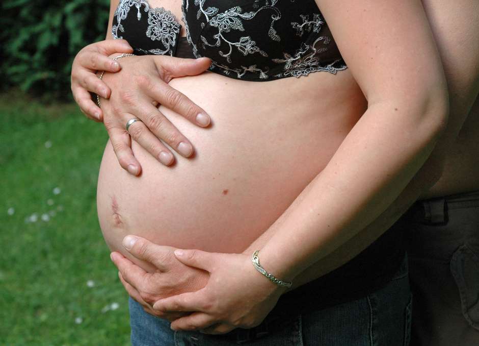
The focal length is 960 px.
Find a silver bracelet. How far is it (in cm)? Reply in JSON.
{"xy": [103, 72], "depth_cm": 105.8}
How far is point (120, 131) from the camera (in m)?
1.00
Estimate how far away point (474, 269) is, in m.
1.01
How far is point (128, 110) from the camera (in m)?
0.99
